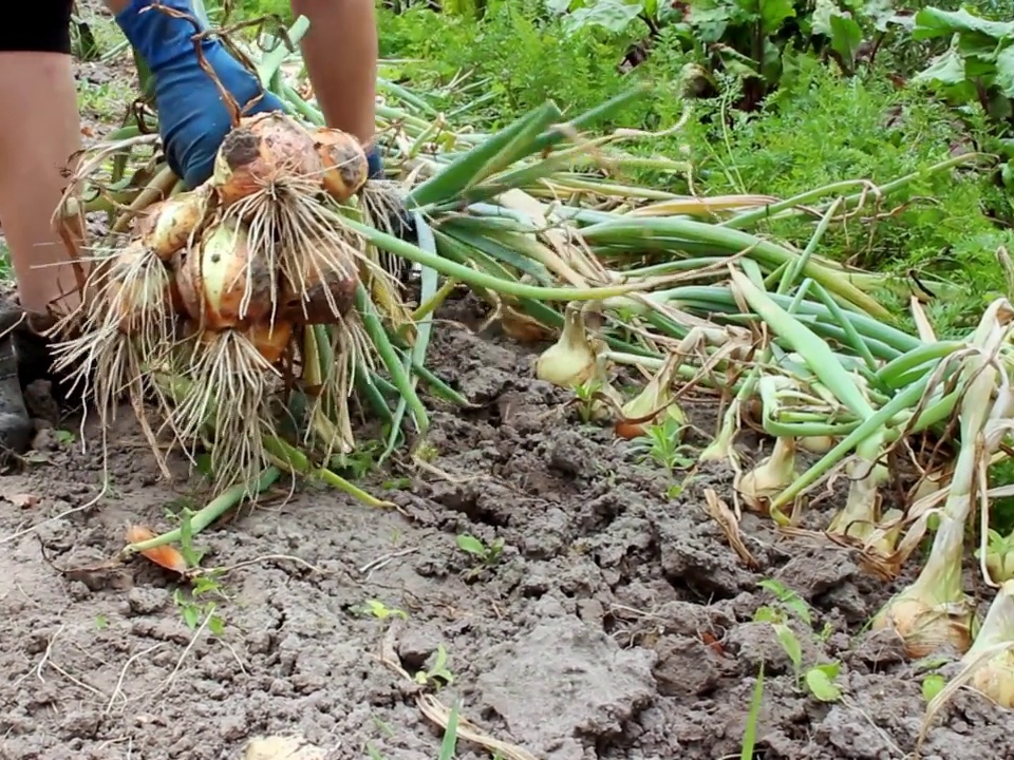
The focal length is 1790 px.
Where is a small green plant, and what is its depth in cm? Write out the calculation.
Position in the image: (791, 643)
Opposite edges: (766, 581), (831, 701)
Span in pixels = √((831 − 766)² + (701 − 581)²) = 136 px
Real span ≈ 10.2 cm
Depth = focal length × real span / span in pixels = 1790 × 10.2 / 136 = 134.2 cm
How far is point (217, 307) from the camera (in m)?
1.426
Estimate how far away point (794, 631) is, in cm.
136.7
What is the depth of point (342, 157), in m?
1.488
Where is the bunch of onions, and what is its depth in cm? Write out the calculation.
Position in the image: (239, 293)
Opposite edges: (152, 437), (331, 129)
Span in pixels = √((331 − 152)² + (437 − 129)²) = 356 px
Real span ≈ 28.9 cm
Depth = focal length × real span / span in pixels = 1790 × 28.9 / 356 = 145.3 cm
